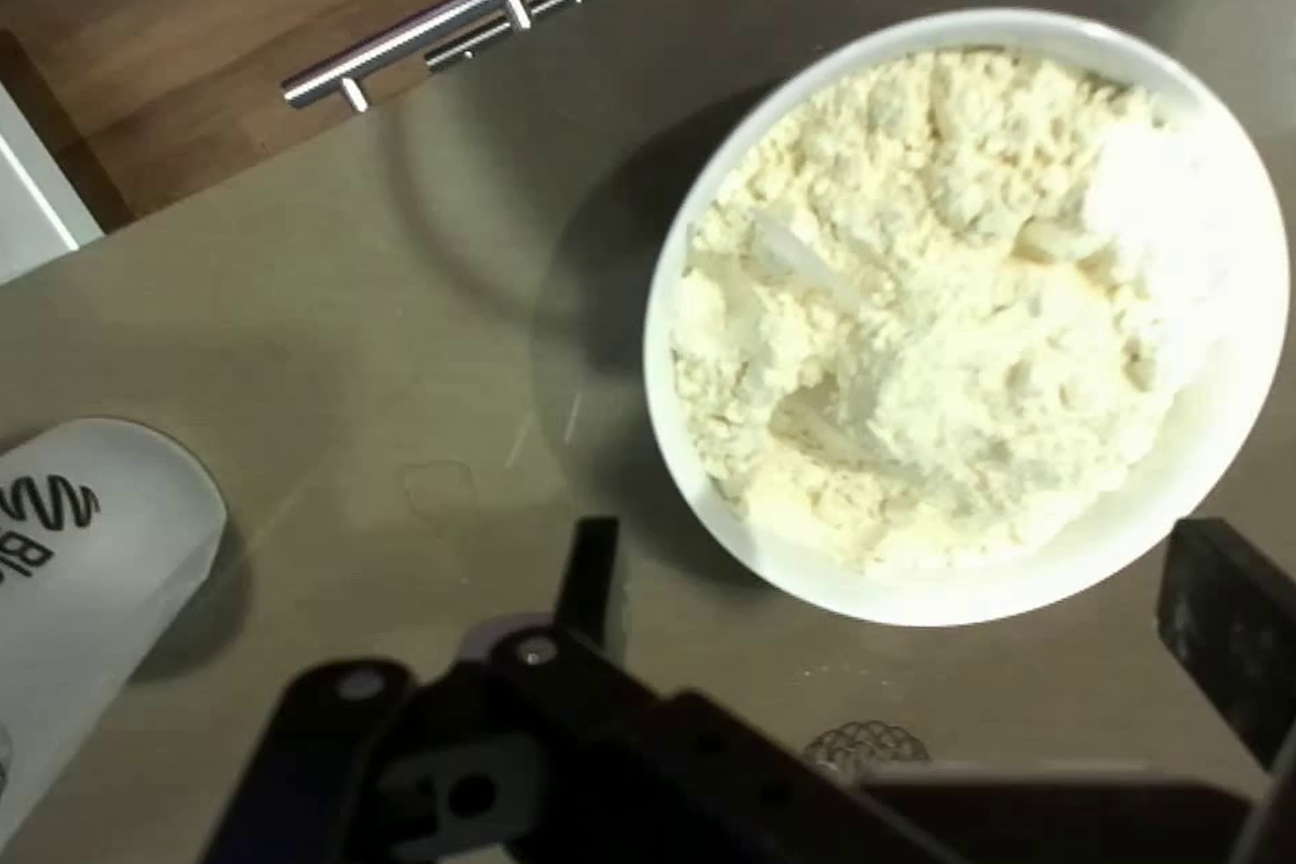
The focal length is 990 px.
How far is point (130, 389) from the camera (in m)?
0.328
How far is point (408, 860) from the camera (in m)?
0.110
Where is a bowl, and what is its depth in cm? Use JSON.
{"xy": [1012, 585], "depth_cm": 28.3}
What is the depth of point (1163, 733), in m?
0.399
